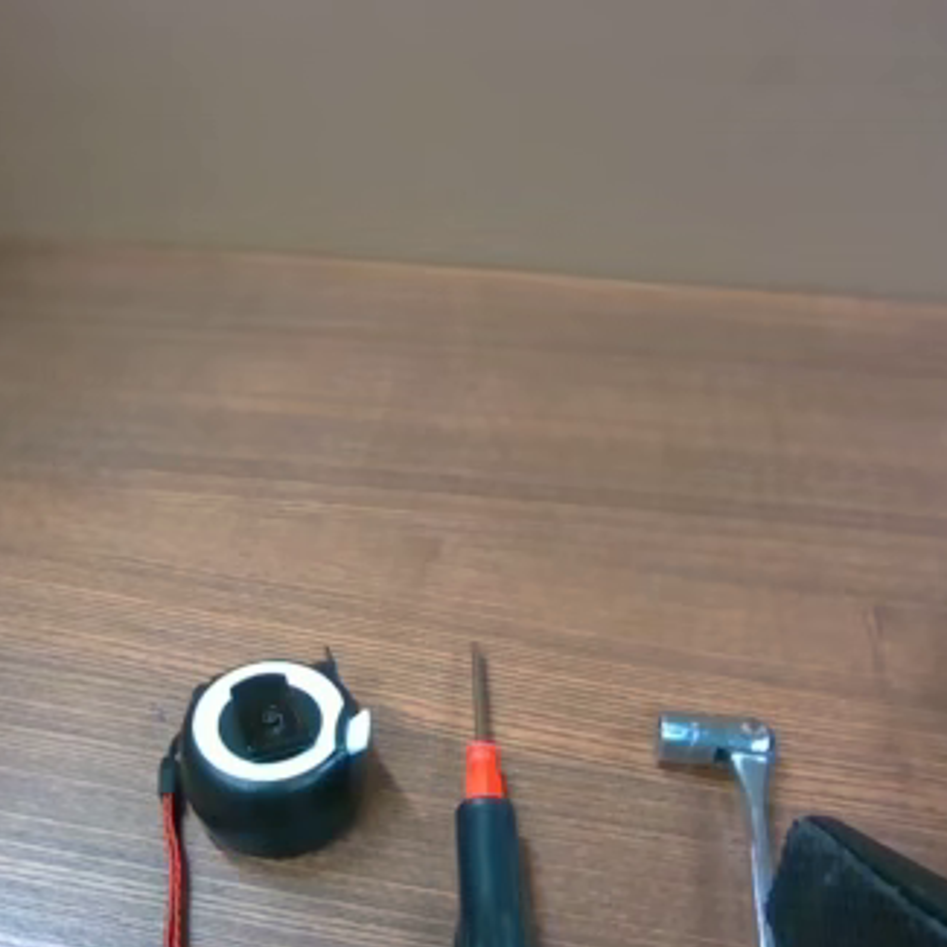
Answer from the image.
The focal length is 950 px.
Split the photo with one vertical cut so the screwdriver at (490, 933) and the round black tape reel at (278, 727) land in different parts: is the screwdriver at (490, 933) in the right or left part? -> Right
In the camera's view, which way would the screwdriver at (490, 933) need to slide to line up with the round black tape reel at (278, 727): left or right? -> Left
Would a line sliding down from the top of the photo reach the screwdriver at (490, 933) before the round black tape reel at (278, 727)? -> No
